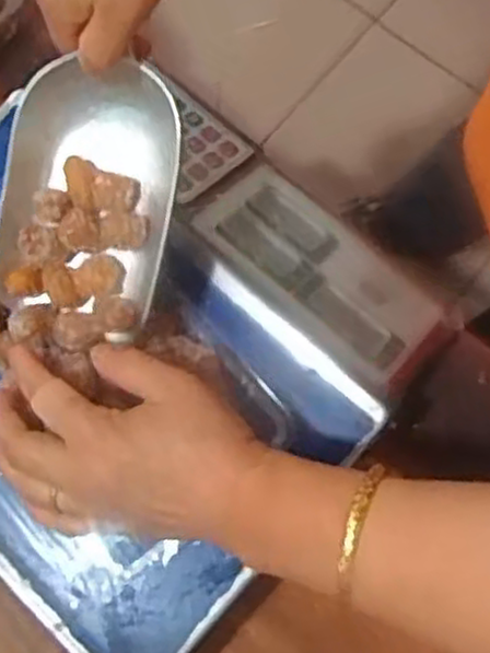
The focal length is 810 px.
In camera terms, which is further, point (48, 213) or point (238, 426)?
point (48, 213)

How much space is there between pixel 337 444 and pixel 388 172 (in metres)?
0.864

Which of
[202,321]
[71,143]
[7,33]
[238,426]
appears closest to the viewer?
[238,426]

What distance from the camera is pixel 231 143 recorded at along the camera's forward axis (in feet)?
1.934

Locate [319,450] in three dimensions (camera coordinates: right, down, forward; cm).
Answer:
(4.5, 7.3, 49.9)

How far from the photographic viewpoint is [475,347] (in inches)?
23.72

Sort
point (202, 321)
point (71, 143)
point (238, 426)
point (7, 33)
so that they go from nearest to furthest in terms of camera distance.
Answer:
1. point (238, 426)
2. point (71, 143)
3. point (202, 321)
4. point (7, 33)

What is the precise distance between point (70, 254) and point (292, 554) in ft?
0.706

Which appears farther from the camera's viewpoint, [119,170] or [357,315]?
[357,315]

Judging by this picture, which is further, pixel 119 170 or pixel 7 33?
pixel 7 33

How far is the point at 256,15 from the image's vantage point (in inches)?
53.68

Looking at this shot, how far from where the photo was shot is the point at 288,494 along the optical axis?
1.223 feet

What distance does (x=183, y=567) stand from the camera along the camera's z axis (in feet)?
1.606

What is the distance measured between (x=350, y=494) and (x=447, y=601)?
6.1 centimetres

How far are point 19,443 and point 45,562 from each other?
0.344 ft

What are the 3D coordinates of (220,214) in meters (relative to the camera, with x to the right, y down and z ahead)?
(-0.017, -0.078, 0.559)

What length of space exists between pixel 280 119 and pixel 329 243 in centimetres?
80.5

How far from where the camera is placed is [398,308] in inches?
22.14

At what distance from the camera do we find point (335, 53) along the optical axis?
4.457 ft

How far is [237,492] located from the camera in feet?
1.248

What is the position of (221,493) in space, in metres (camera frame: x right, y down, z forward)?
(-0.011, 0.076, 0.383)

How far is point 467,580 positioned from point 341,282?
27.0cm

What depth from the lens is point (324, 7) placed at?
1.378m
